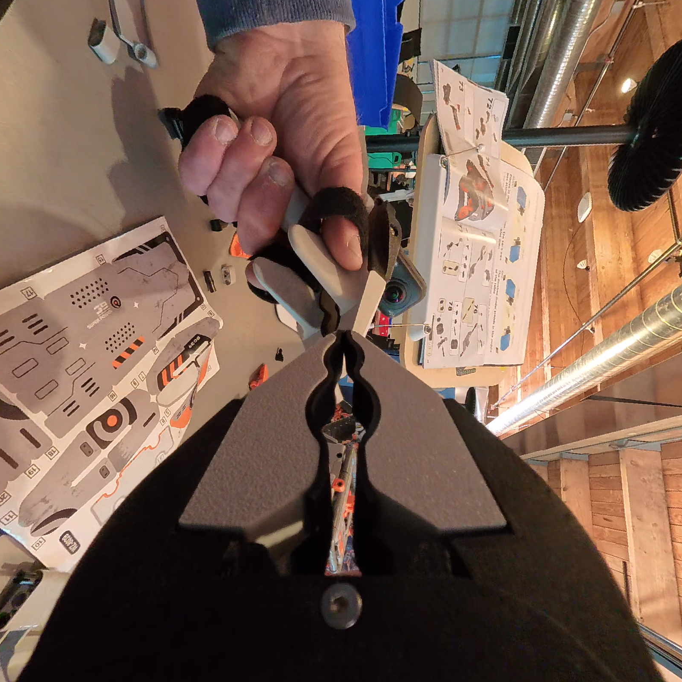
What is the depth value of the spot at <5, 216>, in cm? 14.4cm
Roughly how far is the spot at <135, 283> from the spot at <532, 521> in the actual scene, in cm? 21.8cm
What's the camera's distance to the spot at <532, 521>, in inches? 2.4in
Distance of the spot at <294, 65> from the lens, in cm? 18.8cm
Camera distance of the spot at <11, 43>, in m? 0.146m
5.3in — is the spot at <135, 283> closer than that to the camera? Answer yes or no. no
